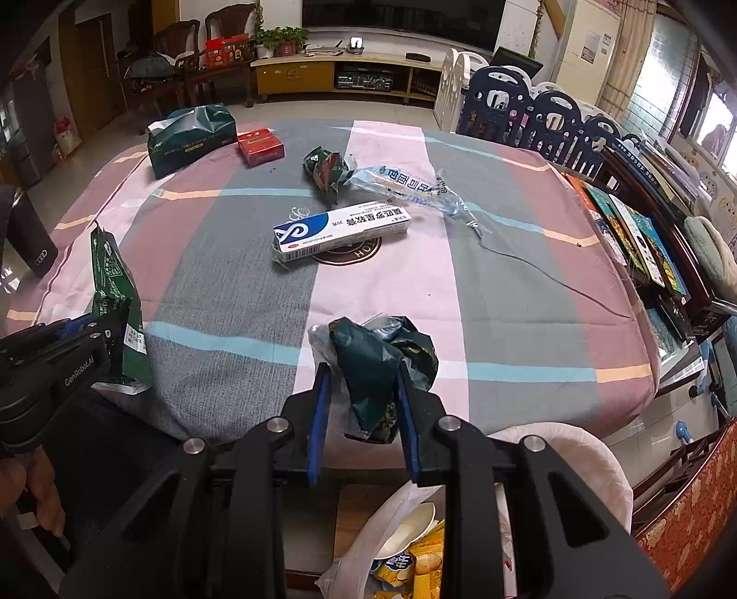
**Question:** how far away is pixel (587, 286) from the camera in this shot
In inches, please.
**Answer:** 10.7 in

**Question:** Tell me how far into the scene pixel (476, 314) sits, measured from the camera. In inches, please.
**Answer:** 9.4 in

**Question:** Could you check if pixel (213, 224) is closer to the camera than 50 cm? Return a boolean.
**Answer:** True

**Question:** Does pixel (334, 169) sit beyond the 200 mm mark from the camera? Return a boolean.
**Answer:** True

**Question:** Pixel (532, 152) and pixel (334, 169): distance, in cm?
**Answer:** 47.2 cm

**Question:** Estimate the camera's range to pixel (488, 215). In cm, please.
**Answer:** 32.3 cm

